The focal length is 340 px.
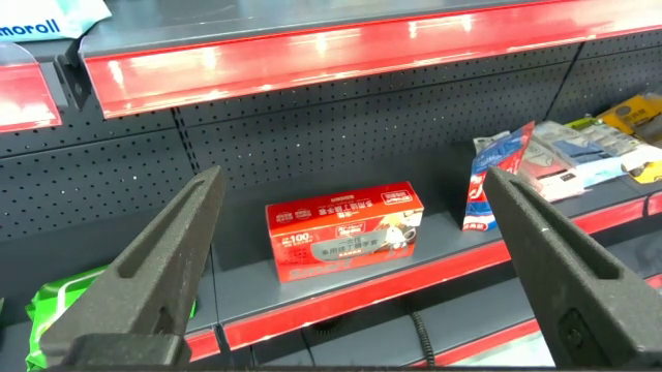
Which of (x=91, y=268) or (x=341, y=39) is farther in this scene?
(x=91, y=268)

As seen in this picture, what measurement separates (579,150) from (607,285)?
0.828 m

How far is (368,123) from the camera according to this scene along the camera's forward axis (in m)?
0.745

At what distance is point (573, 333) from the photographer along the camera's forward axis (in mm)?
82

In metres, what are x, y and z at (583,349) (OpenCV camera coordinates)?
(0.058, 0.037, 0.079)

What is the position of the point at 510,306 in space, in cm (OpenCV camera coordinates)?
(49.8, 32.3, 94.5)

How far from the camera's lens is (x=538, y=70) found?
0.784m

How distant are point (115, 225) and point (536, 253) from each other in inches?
30.50

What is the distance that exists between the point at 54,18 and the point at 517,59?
2.616 ft

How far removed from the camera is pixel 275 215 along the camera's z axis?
20.40 inches

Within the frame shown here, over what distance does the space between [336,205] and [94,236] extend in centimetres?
50.2

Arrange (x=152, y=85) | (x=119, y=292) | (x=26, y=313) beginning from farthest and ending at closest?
1. (x=26, y=313)
2. (x=152, y=85)
3. (x=119, y=292)

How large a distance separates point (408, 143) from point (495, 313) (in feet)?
1.764

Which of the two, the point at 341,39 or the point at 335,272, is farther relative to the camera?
the point at 335,272

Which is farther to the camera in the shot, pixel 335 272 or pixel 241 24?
pixel 335 272

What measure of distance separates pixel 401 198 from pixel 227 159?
1.218 ft

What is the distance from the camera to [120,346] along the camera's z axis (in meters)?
0.062

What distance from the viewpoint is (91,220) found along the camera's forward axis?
2.282 ft

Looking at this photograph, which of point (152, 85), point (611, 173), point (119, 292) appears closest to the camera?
point (119, 292)

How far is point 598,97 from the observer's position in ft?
2.942

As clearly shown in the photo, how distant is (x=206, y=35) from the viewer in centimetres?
24.4

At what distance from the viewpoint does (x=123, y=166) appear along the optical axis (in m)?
0.645

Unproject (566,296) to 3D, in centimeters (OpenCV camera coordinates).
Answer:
(5.9, 2.6, 8.5)
